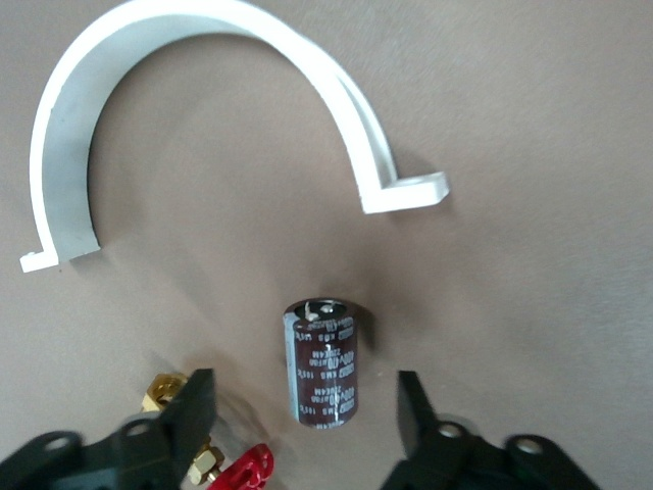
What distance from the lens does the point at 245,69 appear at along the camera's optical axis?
0.161 metres

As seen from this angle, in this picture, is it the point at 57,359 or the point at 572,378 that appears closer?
the point at 572,378

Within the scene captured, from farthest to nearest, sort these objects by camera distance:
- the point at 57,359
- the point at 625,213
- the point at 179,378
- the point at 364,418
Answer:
the point at 57,359
the point at 179,378
the point at 364,418
the point at 625,213

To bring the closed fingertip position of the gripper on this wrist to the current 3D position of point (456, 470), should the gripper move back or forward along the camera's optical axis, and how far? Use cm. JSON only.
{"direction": "back", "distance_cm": 7.2}

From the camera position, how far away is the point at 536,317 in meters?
0.154

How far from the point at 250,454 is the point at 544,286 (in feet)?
0.488

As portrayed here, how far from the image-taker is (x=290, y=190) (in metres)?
0.169

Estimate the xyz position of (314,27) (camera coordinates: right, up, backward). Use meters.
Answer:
(-0.006, 0.084, -0.149)

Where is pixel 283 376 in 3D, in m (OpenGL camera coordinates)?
(-0.023, -0.062, -0.194)

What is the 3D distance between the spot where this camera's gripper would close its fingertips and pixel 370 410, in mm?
39

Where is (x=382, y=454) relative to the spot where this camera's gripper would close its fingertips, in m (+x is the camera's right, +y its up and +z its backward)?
(0.036, -0.037, -0.026)

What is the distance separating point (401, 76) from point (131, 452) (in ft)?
0.479

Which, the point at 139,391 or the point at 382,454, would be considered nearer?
the point at 382,454

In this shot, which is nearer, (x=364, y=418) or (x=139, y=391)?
(x=364, y=418)

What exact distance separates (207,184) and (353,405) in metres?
0.116

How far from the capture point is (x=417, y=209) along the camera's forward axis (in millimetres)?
156

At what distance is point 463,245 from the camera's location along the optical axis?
155 millimetres

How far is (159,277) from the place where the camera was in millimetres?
200

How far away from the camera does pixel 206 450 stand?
196mm

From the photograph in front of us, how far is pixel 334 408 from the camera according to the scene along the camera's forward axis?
15.9 cm

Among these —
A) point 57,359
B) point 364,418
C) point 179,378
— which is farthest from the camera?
point 57,359

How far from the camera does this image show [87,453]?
106 millimetres

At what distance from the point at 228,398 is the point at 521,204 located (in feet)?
0.553

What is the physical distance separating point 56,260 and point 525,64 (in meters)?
0.213

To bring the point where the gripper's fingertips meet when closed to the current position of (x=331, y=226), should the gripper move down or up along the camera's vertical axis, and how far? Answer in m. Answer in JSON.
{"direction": "up", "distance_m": 0.072}

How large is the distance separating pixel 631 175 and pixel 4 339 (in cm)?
33.7

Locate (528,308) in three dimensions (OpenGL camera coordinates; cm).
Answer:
(7.8, -2.3, -15.4)
